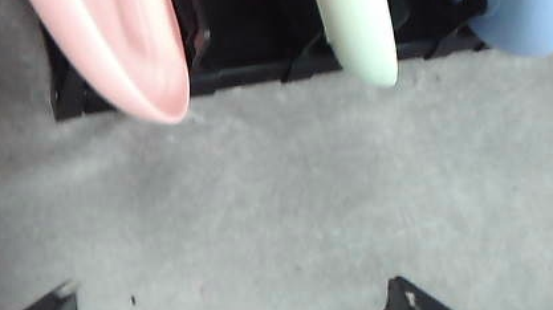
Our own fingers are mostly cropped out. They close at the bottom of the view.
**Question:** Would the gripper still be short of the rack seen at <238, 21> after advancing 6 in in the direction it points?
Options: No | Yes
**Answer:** Yes

